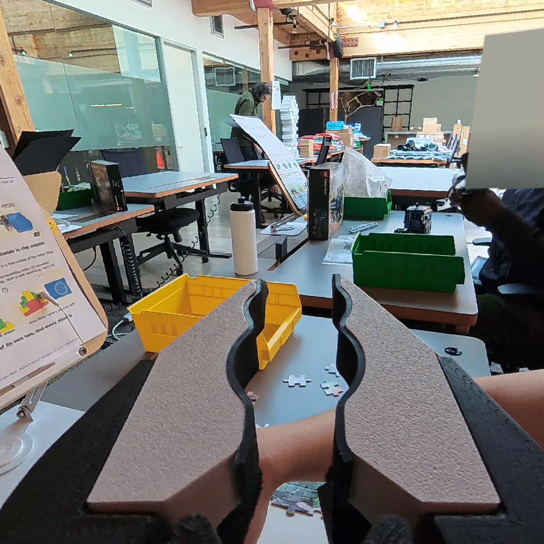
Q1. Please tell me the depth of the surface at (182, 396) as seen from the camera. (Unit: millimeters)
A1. About 83 mm.

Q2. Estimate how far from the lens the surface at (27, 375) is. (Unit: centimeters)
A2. About 48.2 cm.

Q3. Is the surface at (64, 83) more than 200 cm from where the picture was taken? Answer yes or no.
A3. Yes.

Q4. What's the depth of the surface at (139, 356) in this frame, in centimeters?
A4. About 78.5 cm.

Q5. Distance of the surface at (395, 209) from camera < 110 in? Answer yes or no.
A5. Yes.

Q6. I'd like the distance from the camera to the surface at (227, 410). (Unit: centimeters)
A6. About 7.8 cm.

